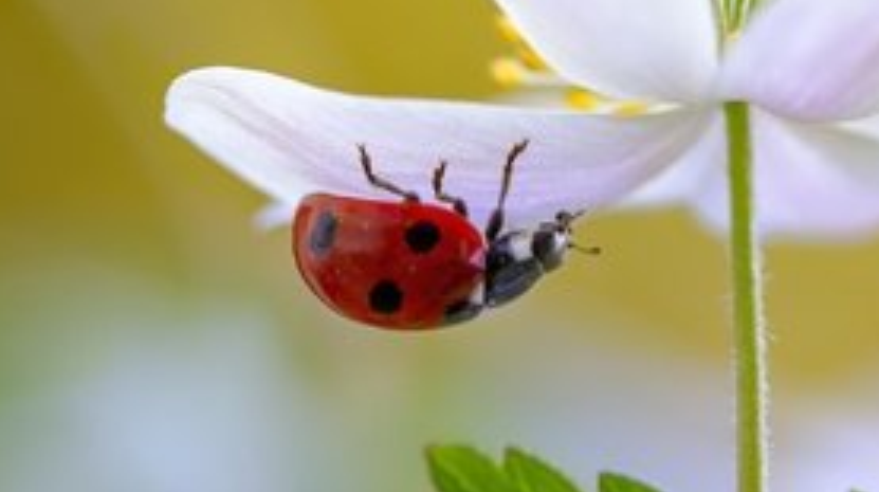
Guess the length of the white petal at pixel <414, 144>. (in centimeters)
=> 1.4 centimeters
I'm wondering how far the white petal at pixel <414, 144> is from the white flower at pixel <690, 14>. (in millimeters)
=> 8 millimeters
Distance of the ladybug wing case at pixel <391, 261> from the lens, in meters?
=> 0.094 meters
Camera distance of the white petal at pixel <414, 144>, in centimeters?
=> 9.1 centimeters
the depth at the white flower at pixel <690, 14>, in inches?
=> 3.5 inches
